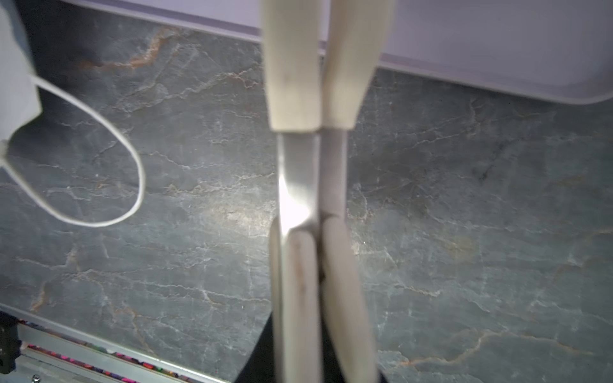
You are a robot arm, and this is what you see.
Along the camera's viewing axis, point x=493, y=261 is 15.6 cm out.
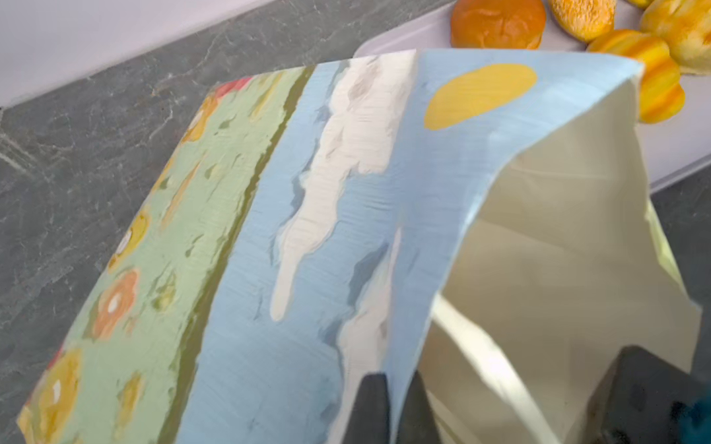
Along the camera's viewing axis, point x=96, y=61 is 56.8 cm out.
